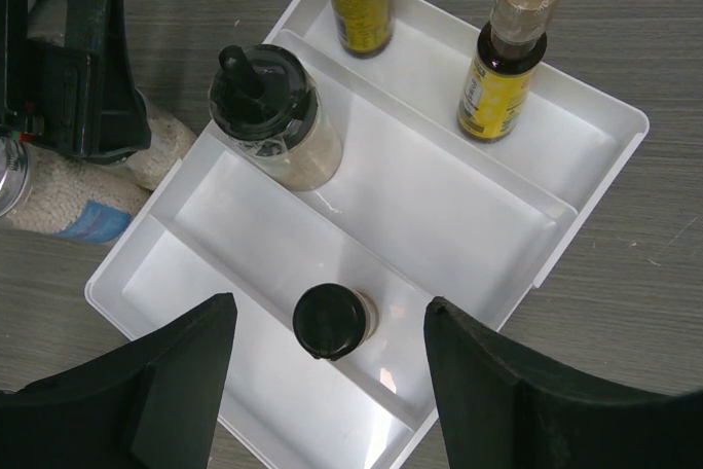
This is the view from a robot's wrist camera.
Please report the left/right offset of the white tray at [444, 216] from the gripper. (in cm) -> right: 8.8cm
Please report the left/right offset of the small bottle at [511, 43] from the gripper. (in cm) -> right: 9.3cm
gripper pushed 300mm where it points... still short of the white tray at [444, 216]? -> no
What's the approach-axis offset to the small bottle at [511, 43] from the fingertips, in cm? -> around 14.2cm
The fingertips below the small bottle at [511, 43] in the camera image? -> yes
